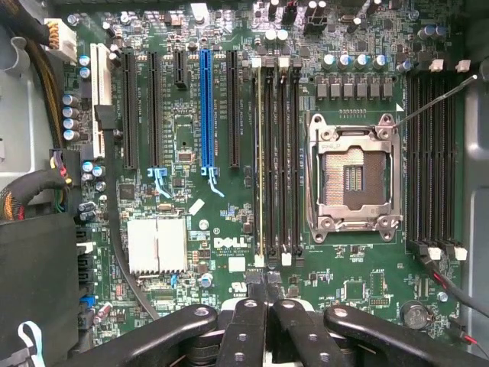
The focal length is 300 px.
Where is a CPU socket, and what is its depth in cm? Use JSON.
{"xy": [354, 160], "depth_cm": 23.7}
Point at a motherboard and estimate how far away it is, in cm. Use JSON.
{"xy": [269, 160], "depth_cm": 23.7}
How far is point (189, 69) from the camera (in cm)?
23.7
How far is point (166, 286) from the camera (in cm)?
24.2
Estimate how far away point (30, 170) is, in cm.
21.0
